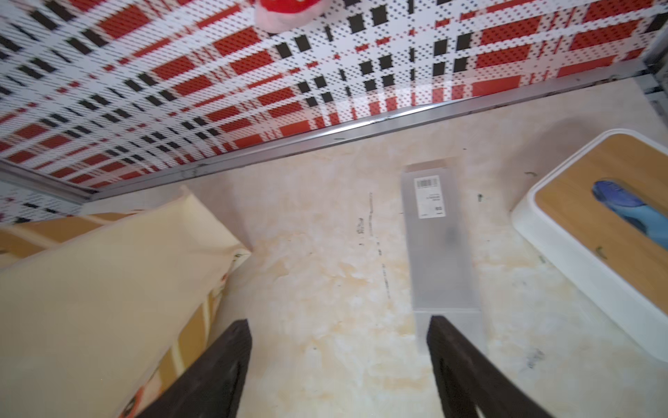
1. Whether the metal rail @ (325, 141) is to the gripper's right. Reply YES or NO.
NO
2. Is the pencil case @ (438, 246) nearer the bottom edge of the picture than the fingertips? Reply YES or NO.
NO.
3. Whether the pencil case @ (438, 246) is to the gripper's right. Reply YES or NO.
YES
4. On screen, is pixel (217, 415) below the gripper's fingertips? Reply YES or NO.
YES.
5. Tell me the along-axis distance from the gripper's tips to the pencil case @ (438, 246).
7.4 inches forward.
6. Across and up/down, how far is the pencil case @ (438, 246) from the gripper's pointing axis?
You'd move 5.1 inches right and 3.6 inches down.
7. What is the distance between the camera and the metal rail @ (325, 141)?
Its depth is about 17.3 inches.
